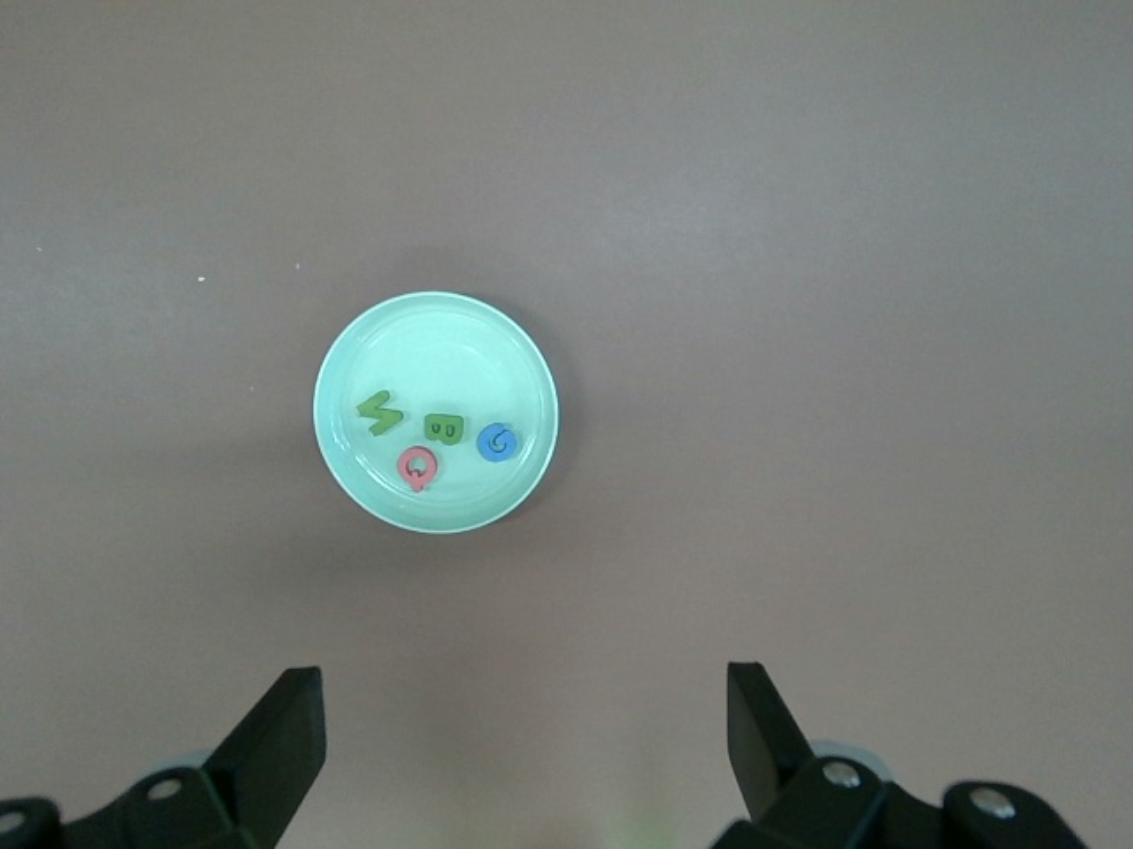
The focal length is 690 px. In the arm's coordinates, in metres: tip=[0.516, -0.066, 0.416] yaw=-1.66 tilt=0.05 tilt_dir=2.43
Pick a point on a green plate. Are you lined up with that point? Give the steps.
Green plate: pixel (434, 388)
Where the gripper would land: (568, 419)
Error right in the image ≈ -0.111 m
Error up in the image ≈ 0.027 m
Image right, in the arm's axes = (cos(yaw), sin(yaw)) = (cos(-1.66), sin(-1.66)) = (-0.089, -0.996)
Image up, in the arm's axes = (-sin(yaw), cos(yaw)) = (0.996, -0.089)
Move = error right × image right + error up × image up = -0.111 × (-0.089, -0.996) + 0.027 × (0.996, -0.089) = (0.037, 0.108) m
New position = tip + move = (0.516, -0.066) + (0.037, 0.108) = (0.553, 0.042) m
Length of the move = √(0.037² + 0.108²) = 0.114 m
Lined up (within 0.02 m)? 0.114 ≥ 0.02, so no
